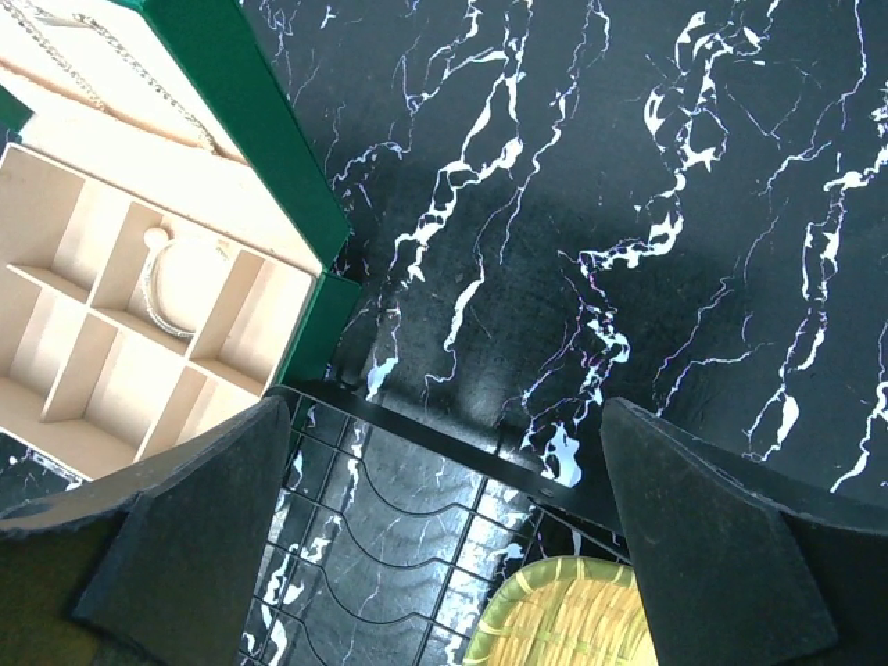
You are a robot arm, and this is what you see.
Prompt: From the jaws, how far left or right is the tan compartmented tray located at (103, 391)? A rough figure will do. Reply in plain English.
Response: The side-to-side move that centers the gripper on the tan compartmented tray located at (103, 391) is 24 centimetres to the left.

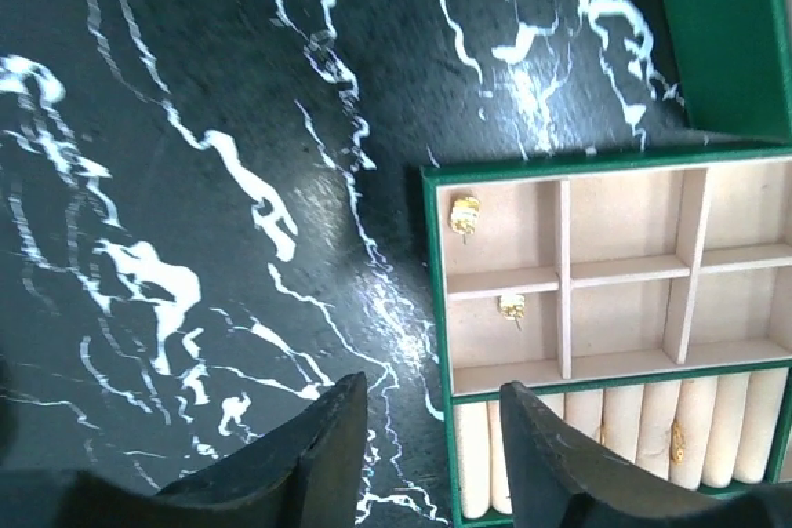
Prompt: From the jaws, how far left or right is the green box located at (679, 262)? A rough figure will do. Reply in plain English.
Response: The side-to-side move that centers the gripper on the green box located at (679, 262) is 9 centimetres to the right.

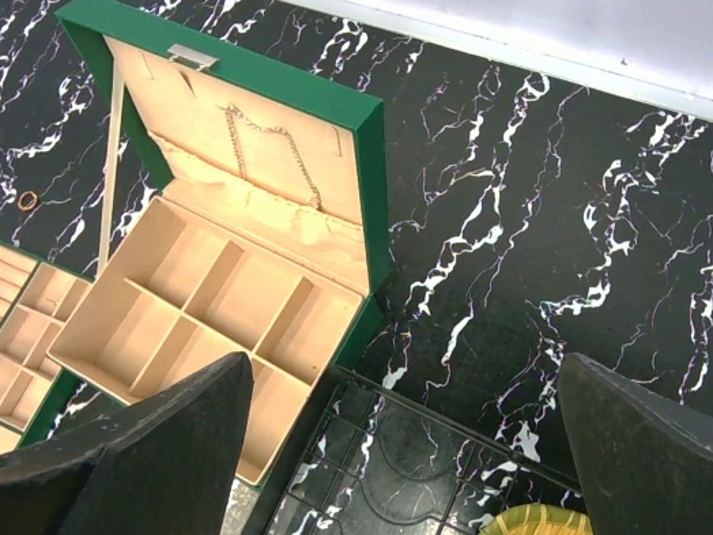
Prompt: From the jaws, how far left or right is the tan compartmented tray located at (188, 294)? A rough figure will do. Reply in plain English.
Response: The side-to-side move that centers the gripper on the tan compartmented tray located at (188, 294) is 21 centimetres to the left.

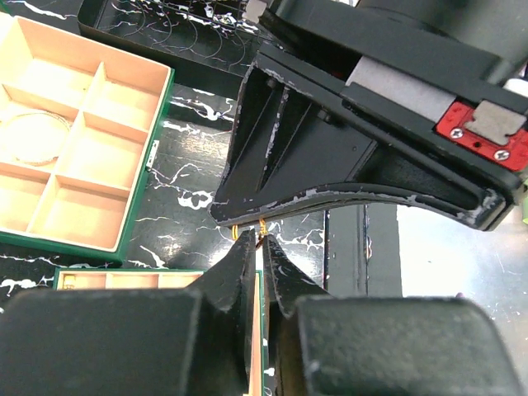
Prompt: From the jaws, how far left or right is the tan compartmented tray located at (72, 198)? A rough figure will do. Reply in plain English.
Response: The side-to-side move that centers the gripper on the tan compartmented tray located at (72, 198) is 21 centimetres to the left.

